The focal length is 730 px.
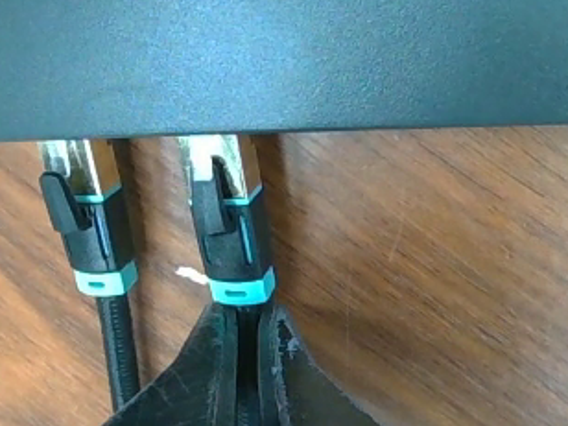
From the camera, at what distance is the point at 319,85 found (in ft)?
0.344

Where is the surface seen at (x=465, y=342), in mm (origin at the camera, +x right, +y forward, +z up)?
(35, 140, -25)

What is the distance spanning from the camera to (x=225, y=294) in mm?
134

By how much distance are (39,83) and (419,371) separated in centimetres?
9.0

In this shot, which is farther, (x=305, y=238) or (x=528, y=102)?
(x=305, y=238)

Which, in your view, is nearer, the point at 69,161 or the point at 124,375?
the point at 69,161

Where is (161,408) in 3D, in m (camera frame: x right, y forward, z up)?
(-0.015, 0.088, -0.024)

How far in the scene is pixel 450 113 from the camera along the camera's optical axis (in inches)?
4.01

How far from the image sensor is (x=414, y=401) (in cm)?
14.8

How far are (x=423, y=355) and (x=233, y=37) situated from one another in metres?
0.074

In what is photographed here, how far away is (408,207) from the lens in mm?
133

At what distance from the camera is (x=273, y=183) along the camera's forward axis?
0.140 metres

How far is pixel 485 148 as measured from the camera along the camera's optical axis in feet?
0.411

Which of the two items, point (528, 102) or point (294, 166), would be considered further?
point (294, 166)

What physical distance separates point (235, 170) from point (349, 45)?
0.033m

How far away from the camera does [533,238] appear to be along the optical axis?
0.421 ft

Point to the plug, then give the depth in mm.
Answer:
(229,213), 128 mm

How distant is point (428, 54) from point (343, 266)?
54 millimetres
